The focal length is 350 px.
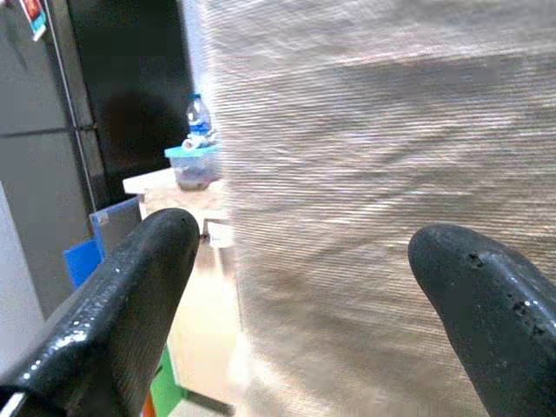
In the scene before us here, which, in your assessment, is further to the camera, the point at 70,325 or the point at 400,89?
the point at 400,89

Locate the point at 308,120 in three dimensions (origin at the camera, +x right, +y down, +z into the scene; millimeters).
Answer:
(13, -32, 137)

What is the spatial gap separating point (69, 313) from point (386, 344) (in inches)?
5.18

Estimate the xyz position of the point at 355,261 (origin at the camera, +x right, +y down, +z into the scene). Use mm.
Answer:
(33, 24, 144)

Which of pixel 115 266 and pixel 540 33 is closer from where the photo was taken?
pixel 115 266

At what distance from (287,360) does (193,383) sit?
888mm

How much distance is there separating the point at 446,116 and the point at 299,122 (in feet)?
0.176

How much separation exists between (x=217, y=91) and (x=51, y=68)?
0.950m

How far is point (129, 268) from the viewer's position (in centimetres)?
6.8

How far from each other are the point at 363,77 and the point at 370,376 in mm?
133

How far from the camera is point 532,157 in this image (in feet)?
0.338

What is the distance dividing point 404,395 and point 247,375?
4.11 inches

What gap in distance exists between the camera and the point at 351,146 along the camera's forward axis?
5.10 inches

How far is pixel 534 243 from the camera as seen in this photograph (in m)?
0.111

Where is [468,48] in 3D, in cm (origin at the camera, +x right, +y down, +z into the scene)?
(5.6, -4.5, 10.1)

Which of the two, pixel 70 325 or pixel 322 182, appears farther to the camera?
pixel 322 182

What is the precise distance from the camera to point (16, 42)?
0.906m

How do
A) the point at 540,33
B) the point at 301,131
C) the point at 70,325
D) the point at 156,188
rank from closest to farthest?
the point at 70,325
the point at 540,33
the point at 301,131
the point at 156,188

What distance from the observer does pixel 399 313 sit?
0.142 metres

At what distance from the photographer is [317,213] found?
147 mm

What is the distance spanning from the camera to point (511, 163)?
0.106 m

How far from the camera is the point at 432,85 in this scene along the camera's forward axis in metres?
0.109

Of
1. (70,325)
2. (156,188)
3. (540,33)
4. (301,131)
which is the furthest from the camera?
(156,188)
